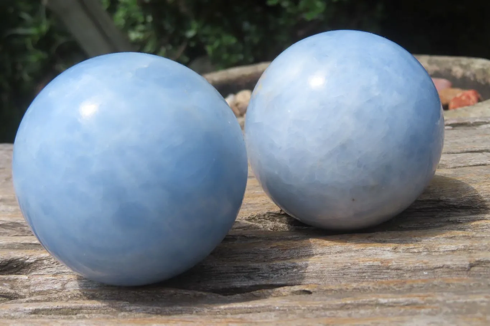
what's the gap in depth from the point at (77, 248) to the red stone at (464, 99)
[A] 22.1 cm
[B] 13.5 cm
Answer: A
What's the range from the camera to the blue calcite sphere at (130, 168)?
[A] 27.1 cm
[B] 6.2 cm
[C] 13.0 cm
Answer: A
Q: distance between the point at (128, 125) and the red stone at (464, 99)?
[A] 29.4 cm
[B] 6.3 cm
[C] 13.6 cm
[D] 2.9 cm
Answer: A
